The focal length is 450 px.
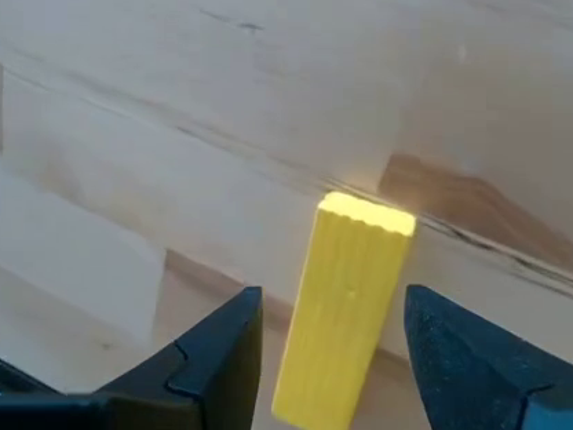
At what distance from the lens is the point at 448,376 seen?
0.264 feet

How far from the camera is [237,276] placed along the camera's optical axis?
0.467 feet

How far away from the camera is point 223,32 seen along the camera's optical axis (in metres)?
0.118

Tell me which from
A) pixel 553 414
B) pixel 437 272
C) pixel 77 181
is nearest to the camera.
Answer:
pixel 553 414

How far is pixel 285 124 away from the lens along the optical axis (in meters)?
0.121

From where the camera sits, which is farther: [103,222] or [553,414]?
[103,222]

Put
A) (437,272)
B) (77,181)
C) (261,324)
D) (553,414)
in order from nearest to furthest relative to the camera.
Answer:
1. (553,414)
2. (261,324)
3. (437,272)
4. (77,181)

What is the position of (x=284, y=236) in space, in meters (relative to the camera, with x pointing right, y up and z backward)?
(-0.001, -0.006, -0.132)

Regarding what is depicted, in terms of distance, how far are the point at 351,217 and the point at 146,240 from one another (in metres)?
0.077

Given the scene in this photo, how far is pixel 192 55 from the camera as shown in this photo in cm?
12.4

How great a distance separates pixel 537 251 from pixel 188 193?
99 millimetres

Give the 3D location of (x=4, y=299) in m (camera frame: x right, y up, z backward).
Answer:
(-0.119, -0.036, -0.188)

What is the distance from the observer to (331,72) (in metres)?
0.112

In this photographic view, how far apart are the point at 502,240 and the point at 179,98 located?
96 millimetres

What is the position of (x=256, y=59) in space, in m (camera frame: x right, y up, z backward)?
(-0.008, 0.040, -0.118)

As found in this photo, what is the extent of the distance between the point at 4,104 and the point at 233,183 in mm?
87

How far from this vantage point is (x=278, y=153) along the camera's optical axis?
12.4 cm

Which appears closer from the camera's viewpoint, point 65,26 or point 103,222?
point 65,26

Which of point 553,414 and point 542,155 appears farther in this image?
point 542,155

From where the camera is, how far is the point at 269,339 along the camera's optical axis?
146mm

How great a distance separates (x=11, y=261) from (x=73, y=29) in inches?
3.83

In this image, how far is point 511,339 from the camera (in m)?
0.074

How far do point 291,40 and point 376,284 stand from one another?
6.5cm
